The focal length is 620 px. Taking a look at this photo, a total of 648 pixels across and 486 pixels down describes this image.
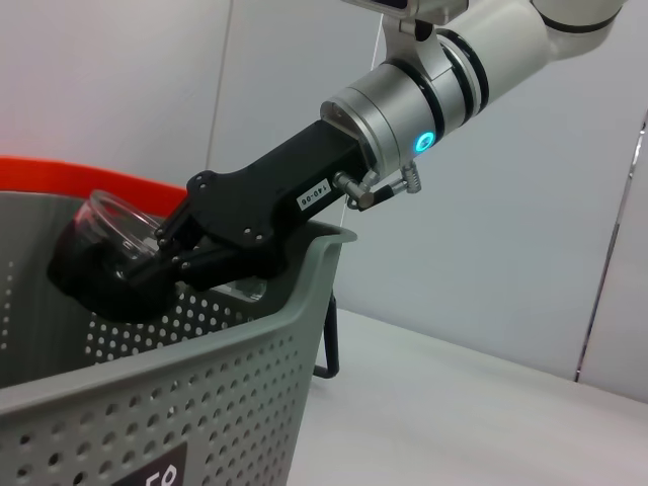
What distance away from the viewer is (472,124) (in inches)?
34.83

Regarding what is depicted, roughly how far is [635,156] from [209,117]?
1.765 ft

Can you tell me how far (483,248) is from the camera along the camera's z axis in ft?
2.903

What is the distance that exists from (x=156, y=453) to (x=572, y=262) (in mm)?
726

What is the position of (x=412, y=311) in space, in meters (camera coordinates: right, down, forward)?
(0.146, 0.098, 0.939)

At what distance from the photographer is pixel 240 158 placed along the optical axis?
1.058 meters

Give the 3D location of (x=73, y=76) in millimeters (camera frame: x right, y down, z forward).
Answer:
(-186, -131, 477)

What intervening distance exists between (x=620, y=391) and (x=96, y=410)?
0.784 m

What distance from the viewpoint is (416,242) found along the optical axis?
93.1 cm

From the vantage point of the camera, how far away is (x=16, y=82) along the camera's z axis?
0.438 meters

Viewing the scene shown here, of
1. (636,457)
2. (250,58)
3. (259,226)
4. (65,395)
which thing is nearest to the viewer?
(65,395)

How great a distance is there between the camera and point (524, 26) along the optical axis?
1.240 ft

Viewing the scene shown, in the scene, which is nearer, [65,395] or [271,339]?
[65,395]

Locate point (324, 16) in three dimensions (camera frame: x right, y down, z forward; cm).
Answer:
(1.2, -35.8, 96.4)

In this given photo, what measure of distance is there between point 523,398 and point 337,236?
1.584ft

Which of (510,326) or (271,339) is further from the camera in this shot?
(510,326)

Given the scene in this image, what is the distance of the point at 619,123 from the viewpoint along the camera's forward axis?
2.616ft

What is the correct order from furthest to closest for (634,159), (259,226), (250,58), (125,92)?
(250,58), (634,159), (125,92), (259,226)

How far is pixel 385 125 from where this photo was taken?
1.179ft

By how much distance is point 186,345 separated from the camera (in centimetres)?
22.7

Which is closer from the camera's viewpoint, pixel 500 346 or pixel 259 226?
pixel 259 226

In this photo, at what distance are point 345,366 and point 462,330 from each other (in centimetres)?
26.4

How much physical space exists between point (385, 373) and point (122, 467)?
1.726 feet
